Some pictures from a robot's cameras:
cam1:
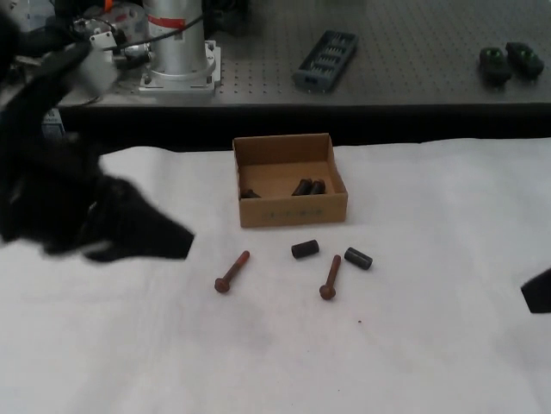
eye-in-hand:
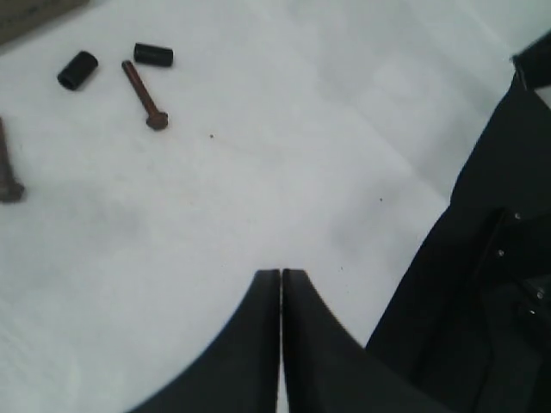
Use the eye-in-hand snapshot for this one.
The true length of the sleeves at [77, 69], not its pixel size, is 4 cm.
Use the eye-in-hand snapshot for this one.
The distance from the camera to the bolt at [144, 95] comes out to 39 cm.
